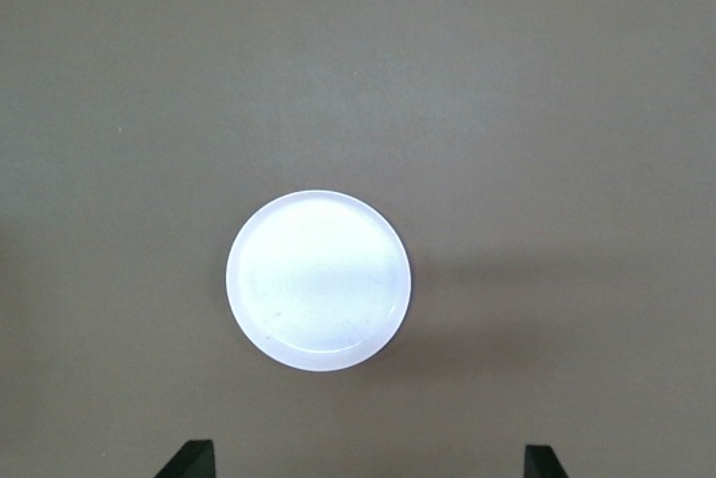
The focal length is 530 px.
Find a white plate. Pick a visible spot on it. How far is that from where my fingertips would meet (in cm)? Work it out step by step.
Where the fingertips would meet: pixel (374, 456), depth: about 16.4 cm
White plate: pixel (319, 279), depth: about 54.1 cm
Forward = object depth - fingertip depth = 54.1 - 16.4 = 37.7 cm
Right of the fingertips: about -8.1 cm
Down from the fingertips: about -4.5 cm
Distance = sqrt(forward^2 + right^2 + down^2) = sqrt(37.7^2 + (-8.1)^2 + (-4.5)^2) = 38.8 cm
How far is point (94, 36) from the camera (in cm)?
50.5
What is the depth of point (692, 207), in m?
0.538
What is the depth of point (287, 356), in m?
0.548
